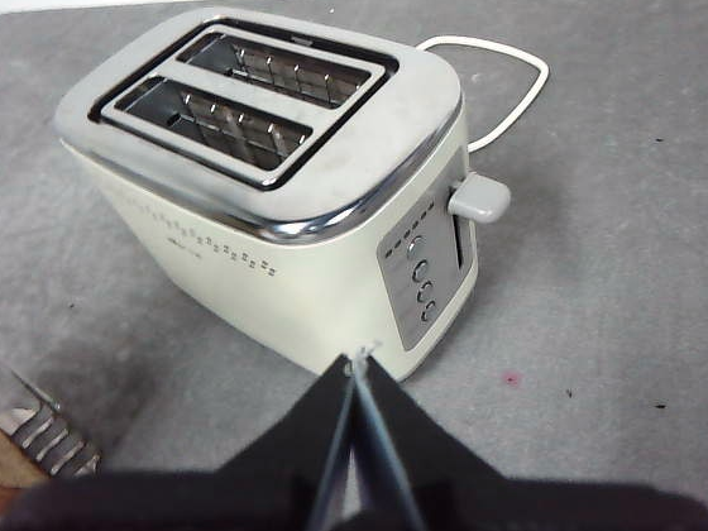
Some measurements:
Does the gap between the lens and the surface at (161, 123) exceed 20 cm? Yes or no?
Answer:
yes
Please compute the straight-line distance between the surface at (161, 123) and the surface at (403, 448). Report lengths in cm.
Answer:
approx. 34.5 cm
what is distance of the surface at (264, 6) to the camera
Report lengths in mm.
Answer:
approx. 802 mm
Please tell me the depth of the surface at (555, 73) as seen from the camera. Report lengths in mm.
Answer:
approx. 578 mm
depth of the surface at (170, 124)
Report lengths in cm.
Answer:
approx. 38.6 cm
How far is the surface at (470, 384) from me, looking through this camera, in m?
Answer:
approx. 0.391 m
